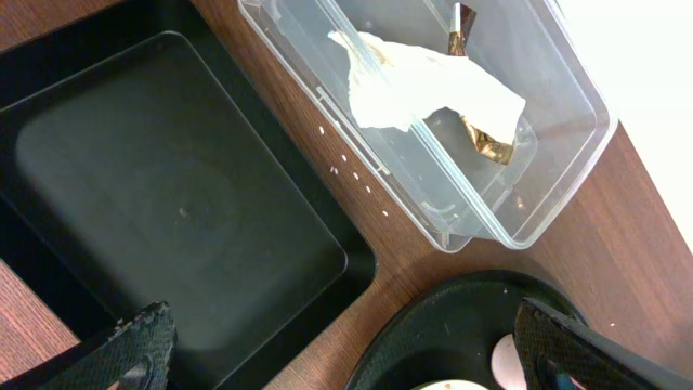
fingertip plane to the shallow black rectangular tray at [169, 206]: 0.170 m
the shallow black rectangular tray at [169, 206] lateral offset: 0.138 m left
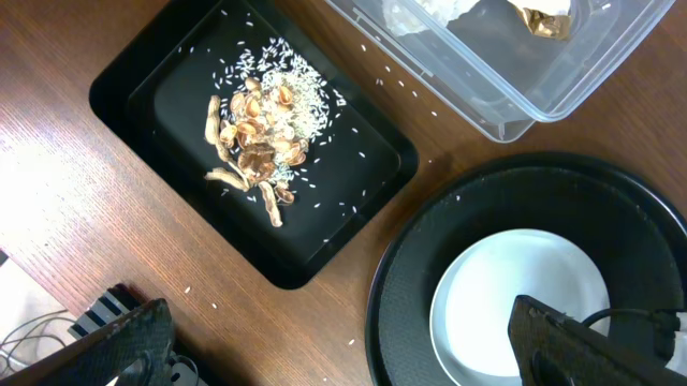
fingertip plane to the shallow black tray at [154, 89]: 0.295 m
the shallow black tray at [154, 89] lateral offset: 0.196 m left
